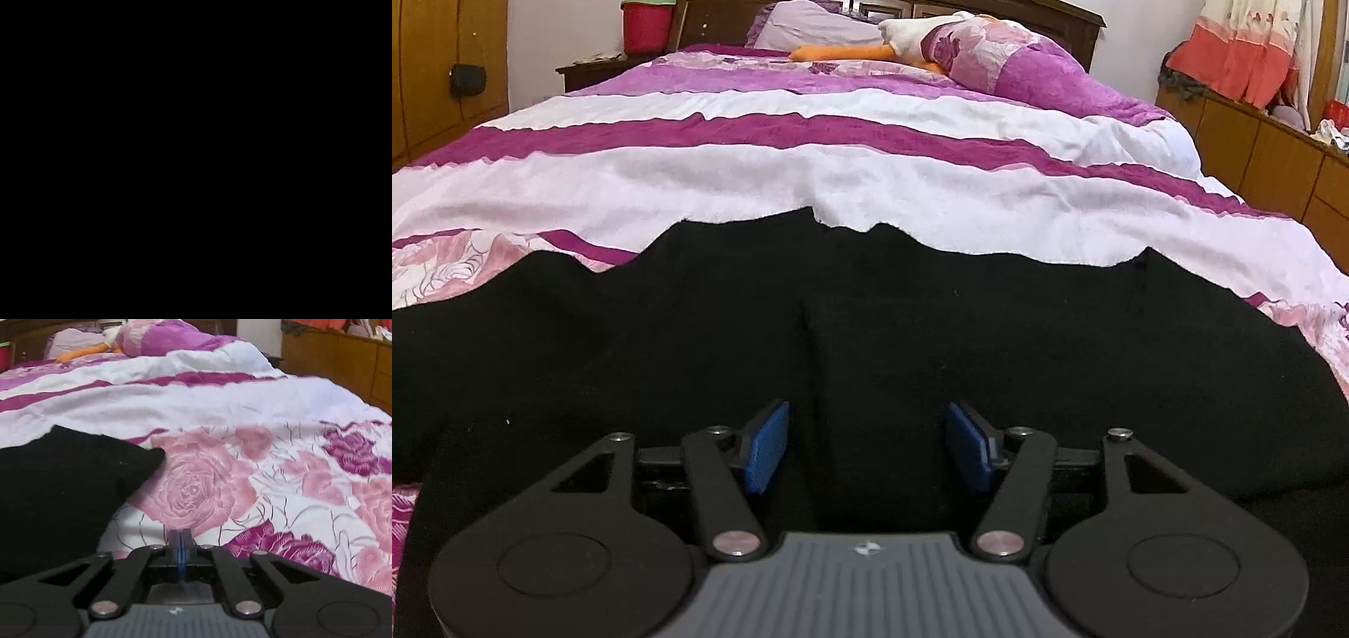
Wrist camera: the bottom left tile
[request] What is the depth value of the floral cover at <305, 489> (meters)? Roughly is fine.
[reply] ~0.20m
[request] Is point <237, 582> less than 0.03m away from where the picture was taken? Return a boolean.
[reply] false
